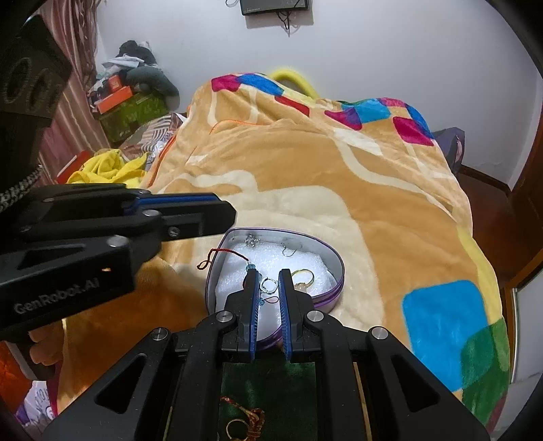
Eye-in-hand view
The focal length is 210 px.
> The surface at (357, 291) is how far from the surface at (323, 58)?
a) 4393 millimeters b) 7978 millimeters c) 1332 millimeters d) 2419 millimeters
c
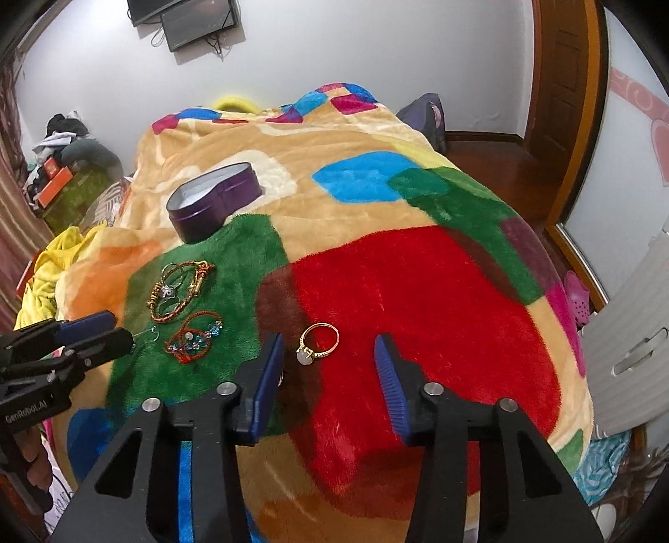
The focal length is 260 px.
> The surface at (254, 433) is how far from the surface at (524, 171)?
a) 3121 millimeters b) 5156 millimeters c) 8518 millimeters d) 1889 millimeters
d
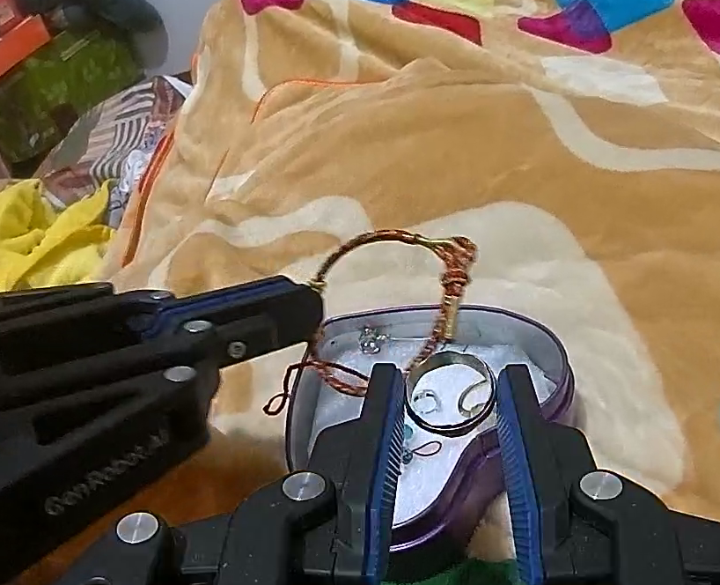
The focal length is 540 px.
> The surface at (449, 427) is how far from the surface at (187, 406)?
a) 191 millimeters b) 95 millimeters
b
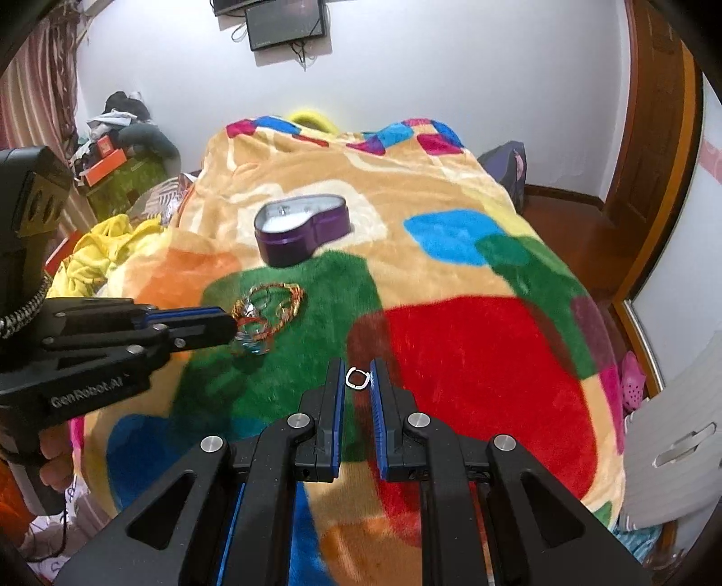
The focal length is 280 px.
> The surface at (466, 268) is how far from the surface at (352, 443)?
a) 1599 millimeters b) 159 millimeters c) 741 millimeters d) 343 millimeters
b
